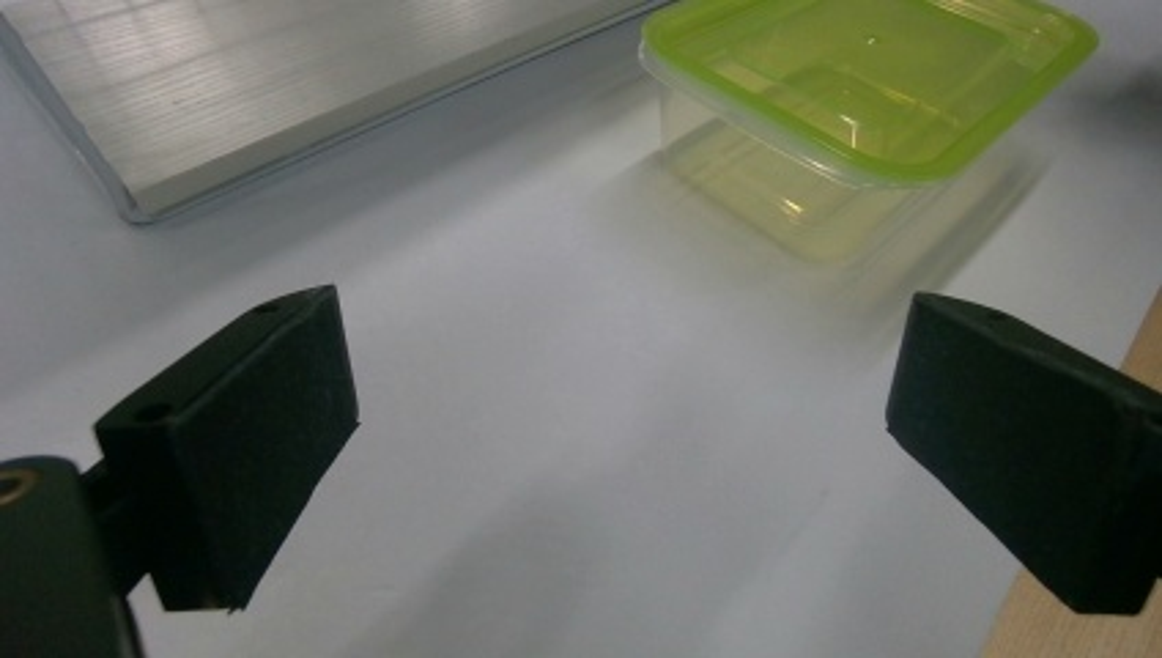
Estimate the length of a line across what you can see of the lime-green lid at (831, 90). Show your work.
True size ≈ 12.1 cm
Opposite edges: (689, 90), (1051, 90)
Size in the image = 1051 - 689 = 362 px
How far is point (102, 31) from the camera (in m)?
0.241
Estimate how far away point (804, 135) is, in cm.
17.4
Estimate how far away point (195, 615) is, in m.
0.128
